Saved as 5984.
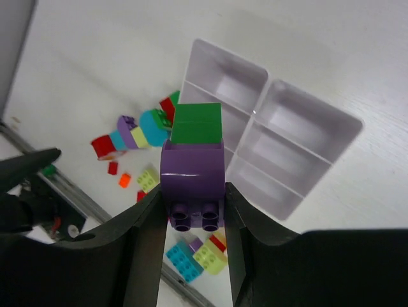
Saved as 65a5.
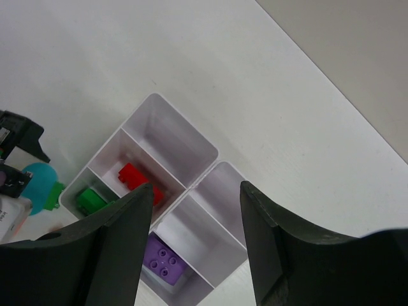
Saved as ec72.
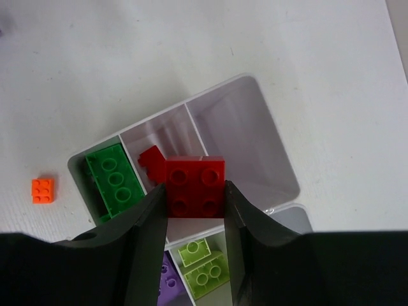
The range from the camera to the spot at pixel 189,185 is 13.1 centimetres.
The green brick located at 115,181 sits 21.5 centimetres from the camera.
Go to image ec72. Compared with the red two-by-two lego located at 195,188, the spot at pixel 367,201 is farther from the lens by 23.1 centimetres.
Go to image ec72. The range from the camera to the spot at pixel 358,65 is 36.0 centimetres.
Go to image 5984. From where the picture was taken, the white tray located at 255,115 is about 27.5 centimetres away.
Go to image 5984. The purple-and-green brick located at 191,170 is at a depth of 12.5 centimetres.
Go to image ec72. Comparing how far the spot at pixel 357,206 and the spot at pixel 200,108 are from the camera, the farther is the spot at pixel 357,206.
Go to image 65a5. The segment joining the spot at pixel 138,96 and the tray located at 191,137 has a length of 15.9 centimetres.
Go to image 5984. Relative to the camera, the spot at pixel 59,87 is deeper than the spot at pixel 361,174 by 18.9 centimetres.
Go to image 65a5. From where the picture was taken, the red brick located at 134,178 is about 32.7 centimetres away.
